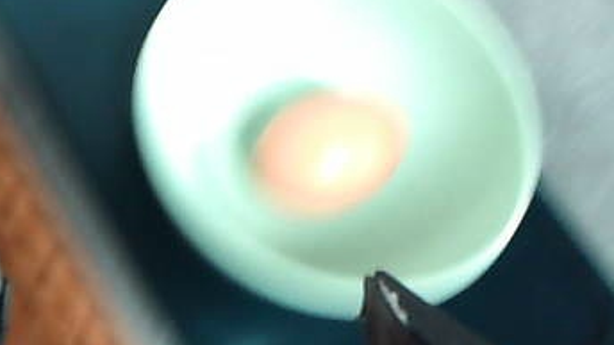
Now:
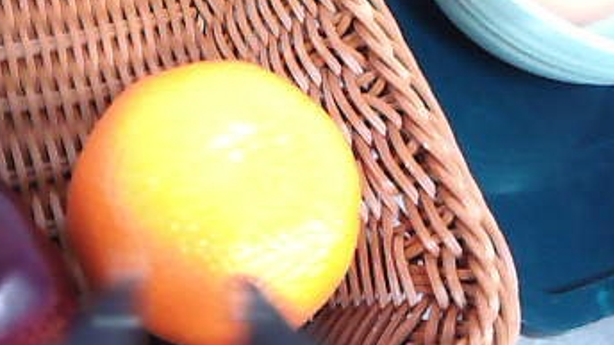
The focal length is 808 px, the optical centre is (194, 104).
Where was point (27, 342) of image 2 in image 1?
out of view
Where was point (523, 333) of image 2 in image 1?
out of view
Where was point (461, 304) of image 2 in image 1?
out of view
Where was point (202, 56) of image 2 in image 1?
out of view
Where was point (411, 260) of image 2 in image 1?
out of view
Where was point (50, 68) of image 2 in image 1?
out of view
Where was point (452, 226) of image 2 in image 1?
out of view
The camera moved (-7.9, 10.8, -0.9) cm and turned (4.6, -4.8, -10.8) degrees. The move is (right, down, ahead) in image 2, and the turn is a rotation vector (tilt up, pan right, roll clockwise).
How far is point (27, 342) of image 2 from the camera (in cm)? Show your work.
In image 1: out of view, so can't triangulate
Estimated depth: about 17.6 cm
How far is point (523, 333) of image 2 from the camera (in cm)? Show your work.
In image 1: out of view, so can't triangulate
Estimated depth: about 26.6 cm
